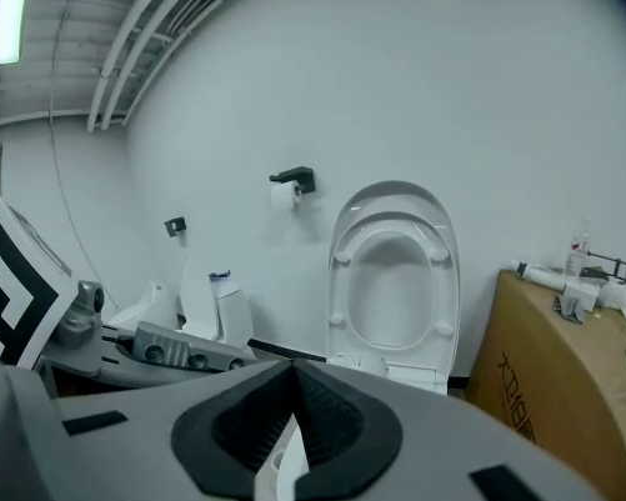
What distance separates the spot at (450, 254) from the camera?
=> 0.402 meters
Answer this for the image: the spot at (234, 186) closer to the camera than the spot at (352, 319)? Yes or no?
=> no
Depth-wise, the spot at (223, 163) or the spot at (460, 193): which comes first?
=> the spot at (460, 193)
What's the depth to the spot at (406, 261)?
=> 0.515 meters
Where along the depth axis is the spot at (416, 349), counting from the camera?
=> 0.456 meters
